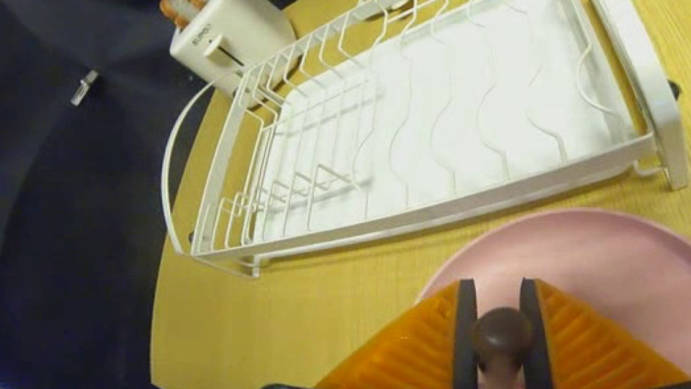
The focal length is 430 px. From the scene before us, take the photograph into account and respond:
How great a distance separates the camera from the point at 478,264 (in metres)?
0.263

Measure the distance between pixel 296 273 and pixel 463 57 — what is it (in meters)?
0.288

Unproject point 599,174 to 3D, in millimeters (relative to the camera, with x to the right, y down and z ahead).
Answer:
(151, -10, 228)

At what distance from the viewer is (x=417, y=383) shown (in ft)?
0.317

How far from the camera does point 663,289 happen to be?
0.585 ft

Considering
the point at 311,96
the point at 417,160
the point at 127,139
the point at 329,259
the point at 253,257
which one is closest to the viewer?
the point at 417,160

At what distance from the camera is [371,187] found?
383 mm

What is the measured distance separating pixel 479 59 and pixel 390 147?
4.74 inches

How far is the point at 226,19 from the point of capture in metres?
0.488

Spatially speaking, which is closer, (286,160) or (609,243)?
(609,243)

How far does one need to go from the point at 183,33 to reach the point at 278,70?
14.6 cm

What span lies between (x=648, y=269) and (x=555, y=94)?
0.167 metres

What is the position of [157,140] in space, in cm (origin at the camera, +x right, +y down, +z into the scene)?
(-53.7, -13.7, 112.5)

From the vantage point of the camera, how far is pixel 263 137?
22.03 inches

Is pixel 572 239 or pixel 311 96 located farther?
pixel 311 96

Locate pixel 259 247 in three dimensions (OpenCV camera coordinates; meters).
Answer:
(-0.077, 0.053, 0.370)

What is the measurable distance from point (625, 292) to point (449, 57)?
28.9 centimetres

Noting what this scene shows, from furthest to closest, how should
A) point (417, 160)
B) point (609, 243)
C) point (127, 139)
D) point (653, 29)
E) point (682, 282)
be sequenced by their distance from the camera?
1. point (127, 139)
2. point (417, 160)
3. point (653, 29)
4. point (609, 243)
5. point (682, 282)

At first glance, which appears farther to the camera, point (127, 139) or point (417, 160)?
point (127, 139)

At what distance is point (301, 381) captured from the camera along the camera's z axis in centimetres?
36.9

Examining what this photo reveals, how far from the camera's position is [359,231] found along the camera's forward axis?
302mm

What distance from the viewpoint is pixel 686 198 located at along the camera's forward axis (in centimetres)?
19.2

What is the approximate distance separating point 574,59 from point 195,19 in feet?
1.519
